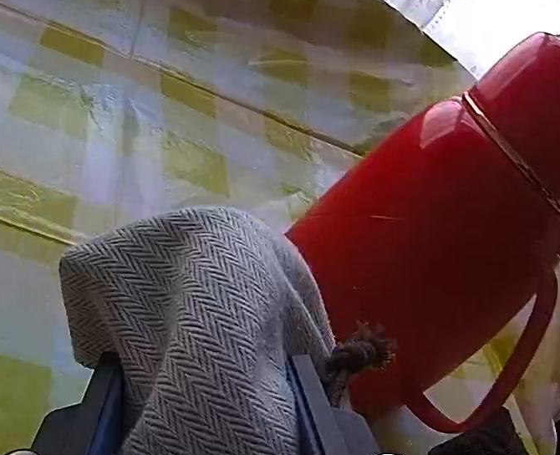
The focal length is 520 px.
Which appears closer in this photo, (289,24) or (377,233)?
(377,233)

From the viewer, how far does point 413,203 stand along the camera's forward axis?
0.806ft

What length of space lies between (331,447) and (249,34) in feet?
1.825

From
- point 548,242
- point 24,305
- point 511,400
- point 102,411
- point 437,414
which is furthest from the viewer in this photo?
point 511,400

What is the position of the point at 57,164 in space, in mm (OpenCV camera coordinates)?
(-132, -38, 286)

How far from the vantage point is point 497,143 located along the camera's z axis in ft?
0.762

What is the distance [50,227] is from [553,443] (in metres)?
0.468

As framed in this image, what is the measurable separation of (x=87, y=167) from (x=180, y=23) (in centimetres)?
28.6

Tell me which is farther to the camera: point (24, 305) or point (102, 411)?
point (24, 305)

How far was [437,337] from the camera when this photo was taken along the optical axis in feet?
0.845

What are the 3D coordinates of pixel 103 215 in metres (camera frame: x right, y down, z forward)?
(-0.100, -0.007, 0.281)

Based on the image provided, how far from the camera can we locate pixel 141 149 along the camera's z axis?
0.350 meters

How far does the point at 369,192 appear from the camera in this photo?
0.267 m

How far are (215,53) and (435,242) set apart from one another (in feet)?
1.216

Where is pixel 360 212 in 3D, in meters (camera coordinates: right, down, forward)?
(0.042, -0.008, 0.265)

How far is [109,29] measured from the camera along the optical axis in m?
0.444

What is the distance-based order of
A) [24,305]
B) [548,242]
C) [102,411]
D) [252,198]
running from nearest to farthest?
[102,411] → [24,305] → [548,242] → [252,198]

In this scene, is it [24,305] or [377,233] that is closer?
[24,305]

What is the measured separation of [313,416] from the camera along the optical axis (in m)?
0.091

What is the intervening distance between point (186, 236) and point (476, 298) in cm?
18.5

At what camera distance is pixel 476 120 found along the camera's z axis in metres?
0.241

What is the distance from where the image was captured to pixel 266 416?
0.088m
